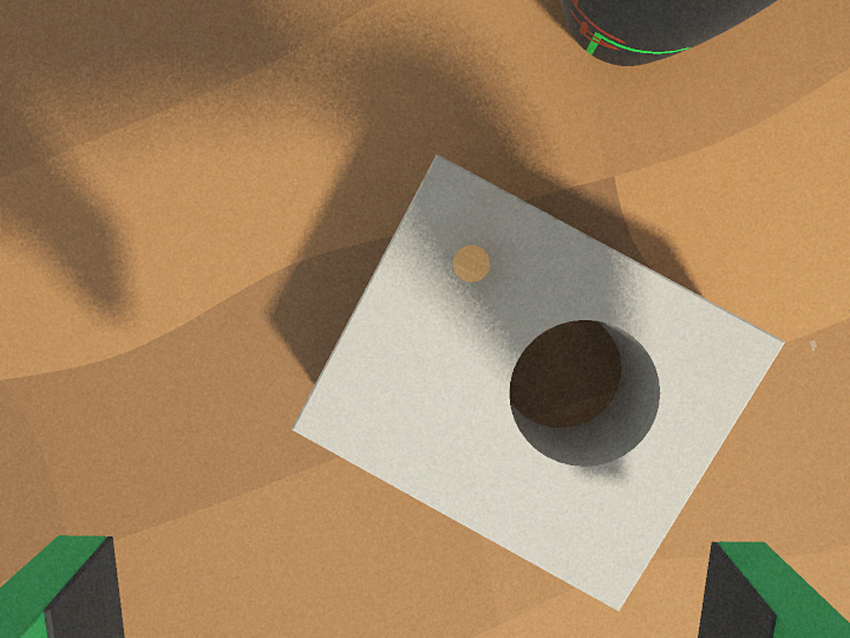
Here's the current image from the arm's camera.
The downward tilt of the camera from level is 84°.
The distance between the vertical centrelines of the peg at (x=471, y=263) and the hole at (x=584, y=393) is 0.036 meters.
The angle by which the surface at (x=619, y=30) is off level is 82°.
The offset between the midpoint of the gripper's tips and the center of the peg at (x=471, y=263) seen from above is 0.055 meters.
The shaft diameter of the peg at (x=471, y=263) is 0.007 meters.
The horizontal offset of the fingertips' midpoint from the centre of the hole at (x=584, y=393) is 0.043 meters.
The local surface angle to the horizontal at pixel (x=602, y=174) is 0°.
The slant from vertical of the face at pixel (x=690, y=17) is 5°.
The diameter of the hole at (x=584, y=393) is 0.031 meters.
